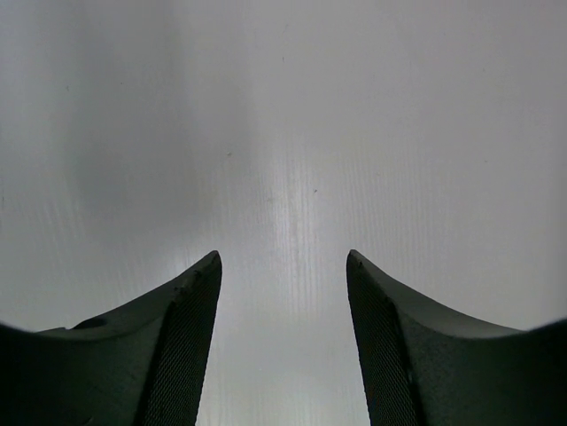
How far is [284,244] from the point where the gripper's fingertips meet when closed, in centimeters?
10.3

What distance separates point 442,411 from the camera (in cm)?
6.4

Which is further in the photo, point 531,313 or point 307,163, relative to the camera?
point 531,313

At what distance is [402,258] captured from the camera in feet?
0.95

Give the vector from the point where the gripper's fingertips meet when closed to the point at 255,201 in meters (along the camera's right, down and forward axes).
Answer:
(-0.016, -0.025, 0.092)

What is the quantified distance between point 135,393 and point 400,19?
28.7 centimetres

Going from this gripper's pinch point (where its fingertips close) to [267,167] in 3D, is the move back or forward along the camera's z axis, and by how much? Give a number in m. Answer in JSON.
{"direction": "forward", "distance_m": 0.091}

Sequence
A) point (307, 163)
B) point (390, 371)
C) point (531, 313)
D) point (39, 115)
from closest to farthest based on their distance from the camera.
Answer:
point (390, 371) < point (39, 115) < point (307, 163) < point (531, 313)

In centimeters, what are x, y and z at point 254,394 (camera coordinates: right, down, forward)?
(-2.0, 13.9, 26.4)

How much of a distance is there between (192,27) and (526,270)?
0.37 metres

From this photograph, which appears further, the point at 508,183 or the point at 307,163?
the point at 508,183

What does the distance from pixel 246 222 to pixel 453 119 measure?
0.19 meters

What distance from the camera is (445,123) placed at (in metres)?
0.28

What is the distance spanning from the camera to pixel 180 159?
0.724ft

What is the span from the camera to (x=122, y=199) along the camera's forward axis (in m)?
0.21

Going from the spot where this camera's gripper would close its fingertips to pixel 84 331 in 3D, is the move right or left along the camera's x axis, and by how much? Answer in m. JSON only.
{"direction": "left", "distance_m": 0.035}

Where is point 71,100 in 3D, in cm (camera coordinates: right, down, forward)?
(-11.9, -6.3, 19.7)

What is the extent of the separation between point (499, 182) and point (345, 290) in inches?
7.02

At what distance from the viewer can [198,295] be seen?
0.362 feet

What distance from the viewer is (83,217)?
0.21 meters

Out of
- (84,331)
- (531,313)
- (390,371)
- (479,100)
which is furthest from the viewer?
(531,313)

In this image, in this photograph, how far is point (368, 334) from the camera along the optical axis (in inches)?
4.33

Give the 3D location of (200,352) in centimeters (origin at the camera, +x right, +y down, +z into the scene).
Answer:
(-2.6, 4.5, 11.2)

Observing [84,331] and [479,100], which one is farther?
[479,100]

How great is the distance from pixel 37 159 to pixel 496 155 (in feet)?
1.15

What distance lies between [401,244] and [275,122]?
14.5cm

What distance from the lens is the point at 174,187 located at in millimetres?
222
